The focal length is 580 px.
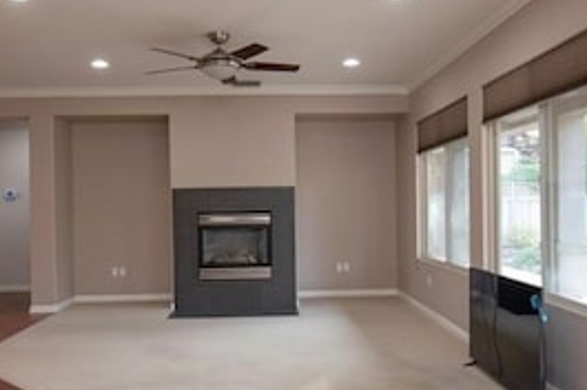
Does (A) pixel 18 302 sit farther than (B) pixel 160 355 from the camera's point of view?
Yes

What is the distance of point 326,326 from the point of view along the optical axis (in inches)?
240

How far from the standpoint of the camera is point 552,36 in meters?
3.70

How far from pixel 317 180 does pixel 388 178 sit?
983 millimetres

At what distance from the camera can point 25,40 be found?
194 inches

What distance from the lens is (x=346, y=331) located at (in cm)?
588

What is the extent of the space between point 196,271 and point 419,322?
8.59 ft

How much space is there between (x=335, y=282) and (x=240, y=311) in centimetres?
166

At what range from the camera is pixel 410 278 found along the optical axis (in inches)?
288

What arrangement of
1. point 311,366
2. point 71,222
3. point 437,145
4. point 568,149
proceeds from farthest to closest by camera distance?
point 71,222, point 437,145, point 311,366, point 568,149

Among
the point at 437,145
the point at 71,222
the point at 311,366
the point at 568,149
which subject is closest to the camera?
the point at 568,149

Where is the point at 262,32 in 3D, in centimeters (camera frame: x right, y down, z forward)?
(-26, -133, 475)

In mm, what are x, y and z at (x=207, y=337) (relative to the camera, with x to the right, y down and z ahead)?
(-851, 1397, 5660)

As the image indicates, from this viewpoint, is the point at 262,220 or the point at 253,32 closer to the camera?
the point at 253,32

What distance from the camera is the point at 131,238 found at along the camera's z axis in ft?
25.4

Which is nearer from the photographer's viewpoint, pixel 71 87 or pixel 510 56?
pixel 510 56

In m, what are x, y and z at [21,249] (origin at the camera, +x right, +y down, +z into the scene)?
(-4.20, 0.84, 8.87)

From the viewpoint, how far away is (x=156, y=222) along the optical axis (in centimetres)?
777

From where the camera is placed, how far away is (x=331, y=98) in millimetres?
7240

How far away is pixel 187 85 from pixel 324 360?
12.0 feet

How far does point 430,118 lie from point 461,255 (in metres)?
1.57

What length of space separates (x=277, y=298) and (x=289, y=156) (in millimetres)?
1720

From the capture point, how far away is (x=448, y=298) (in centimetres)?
592
